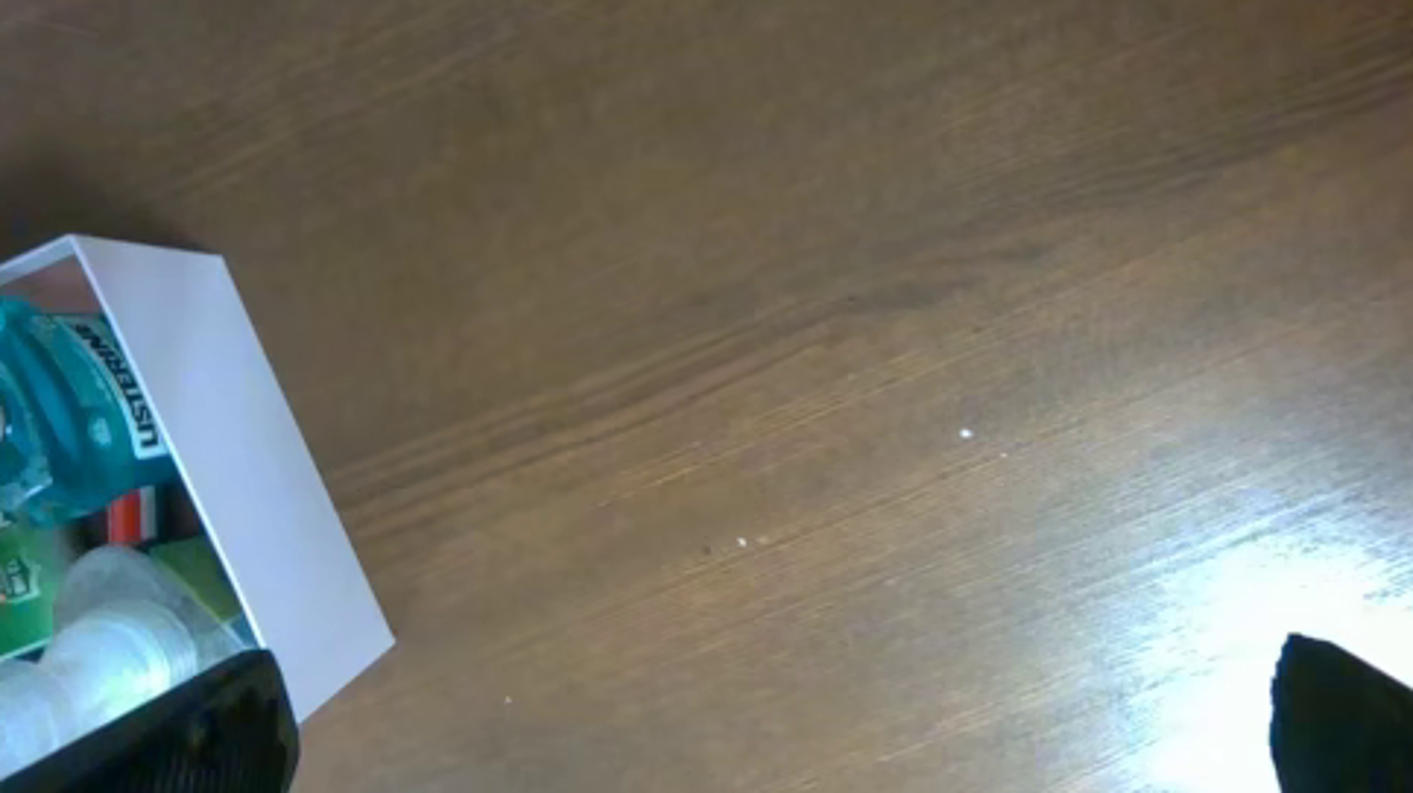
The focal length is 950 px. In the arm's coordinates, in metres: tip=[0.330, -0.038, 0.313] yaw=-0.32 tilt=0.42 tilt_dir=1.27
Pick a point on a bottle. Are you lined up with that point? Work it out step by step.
Bottle: pixel (16, 408)
Where the gripper would land: (757, 431)
Offset right in the picture ≈ -0.225 m
Offset up in the picture ≈ 0.017 m
Picture right, in the arm's axes = (cos(yaw), sin(yaw)) = (cos(-0.32), sin(-0.32)) = (0.949, -0.315)
Picture up, in the arm's axes = (-sin(yaw), cos(yaw)) = (0.315, 0.949)
Move = offset right × picture right + offset up × picture up = -0.225 × (0.949, -0.315) + 0.017 × (0.315, 0.949) = (-0.208, 0.087) m
New position = tip + move = (0.330, -0.038) + (-0.208, 0.087) = (0.122, 0.049) m
Distance to move = √((-0.208)² + 0.087²) = 0.225 m
Lined up (within 0.02 m)? 0.225 ≥ 0.02, so no
